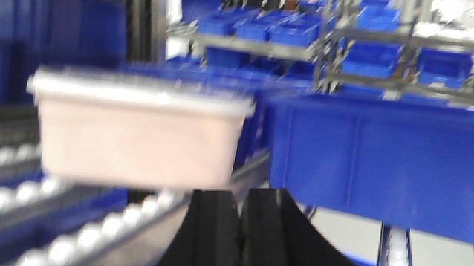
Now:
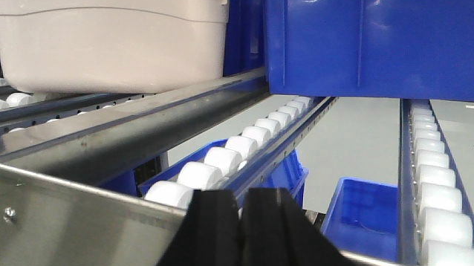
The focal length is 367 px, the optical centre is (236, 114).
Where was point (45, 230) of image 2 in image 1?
out of view
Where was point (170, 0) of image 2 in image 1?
[197, 123]
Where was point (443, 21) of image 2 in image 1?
[421, 170]
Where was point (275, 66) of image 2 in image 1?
[277, 175]
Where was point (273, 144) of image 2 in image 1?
out of view
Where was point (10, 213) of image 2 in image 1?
out of view
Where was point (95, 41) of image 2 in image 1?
[128, 149]
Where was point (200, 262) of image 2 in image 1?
on the gripper
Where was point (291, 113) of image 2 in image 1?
hidden
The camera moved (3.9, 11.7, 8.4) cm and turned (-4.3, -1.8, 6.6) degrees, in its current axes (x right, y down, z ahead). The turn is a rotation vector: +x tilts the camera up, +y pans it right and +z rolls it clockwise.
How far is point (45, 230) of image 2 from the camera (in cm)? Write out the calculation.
In image 1: out of view, so can't triangulate
Depth by eye ≈ 17.5 cm
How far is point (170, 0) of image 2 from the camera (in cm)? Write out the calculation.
In image 1: (197, 123)
Lens distortion: small
With the camera's turn undone = (197, 123) rotated by (4.3, 1.8, -6.6) degrees = (208, 99)
Shift in y = 99 - 0 = 99 px
Pixels from centre = 99 - 114 = -15 px
Depth = (focal length · move down - pixels from centre · move ahead) / shift = (367 · 11.7 - (-15) · 8.4) / 99 = (4293.9 - (-126)) / 99 = 4419.9 / 99 = 44.6 cm
